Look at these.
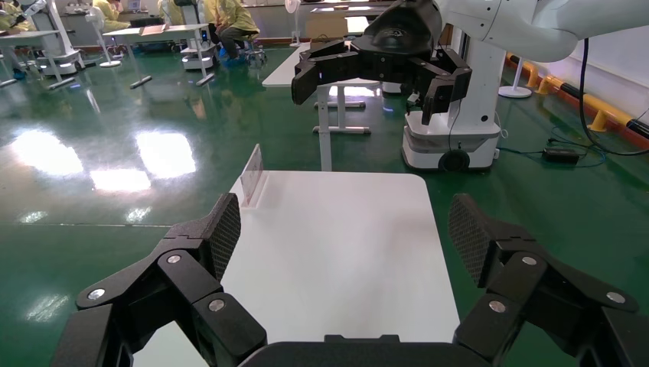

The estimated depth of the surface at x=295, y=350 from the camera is 7.0 centimetres.
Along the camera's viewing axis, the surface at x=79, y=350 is 7.5 centimetres out.
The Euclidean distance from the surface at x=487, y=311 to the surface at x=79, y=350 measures 9.6 centimetres.
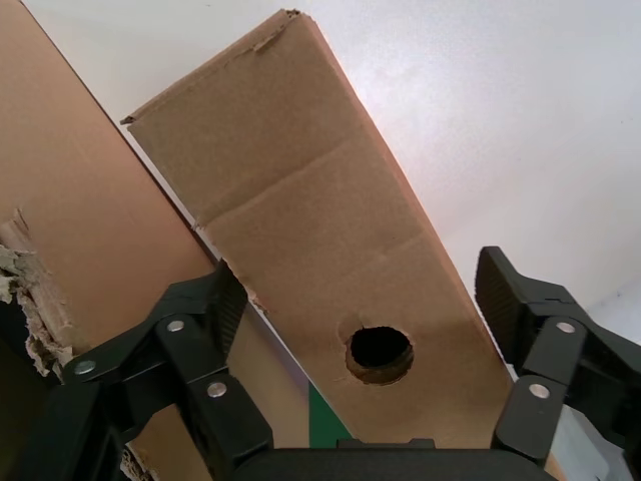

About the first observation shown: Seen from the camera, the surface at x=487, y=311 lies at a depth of 8.2 centimetres.
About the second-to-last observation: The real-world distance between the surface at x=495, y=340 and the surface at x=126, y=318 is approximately 9.7 centimetres.
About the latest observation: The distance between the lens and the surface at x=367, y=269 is 12.4 centimetres.
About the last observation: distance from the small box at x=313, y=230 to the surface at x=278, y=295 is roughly 2.3 centimetres
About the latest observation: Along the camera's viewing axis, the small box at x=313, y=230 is 12.0 centimetres out.
